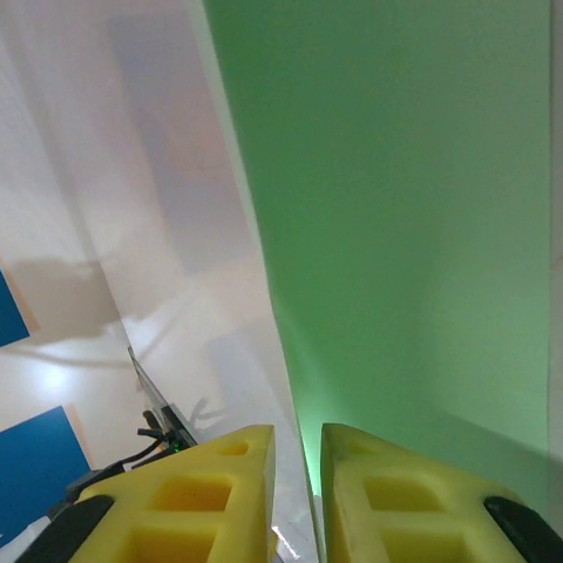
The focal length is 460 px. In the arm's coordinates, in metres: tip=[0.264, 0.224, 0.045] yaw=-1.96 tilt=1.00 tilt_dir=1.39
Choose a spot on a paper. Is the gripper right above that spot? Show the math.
Paper: pixel (412, 211)
Where the gripper would land: (420, 375)
Gap right in the picture ~ -0.010 m
Gap up in the picture ~ 0.039 m
Picture right, in the arm's axes = (cos(yaw), sin(yaw)) = (cos(-1.96), sin(-1.96)) = (-0.379, -0.925)
Picture up, in the arm's axes = (-sin(yaw), cos(yaw)) = (0.925, -0.379)
Move = gap right * picture right + gap up * picture up = -0.010 * (-0.379, -0.925) + 0.039 * (0.925, -0.379) = (0.040, -0.006) m
Goal = tip + move = (0.264, 0.224) + (0.040, -0.006) = (0.304, 0.218) m
Distance to move = sqrt(0.040**2 + (-0.006)**2) = 0.040 m
Lined up (within 0.02 m)? 0.040 >= 0.02, so no
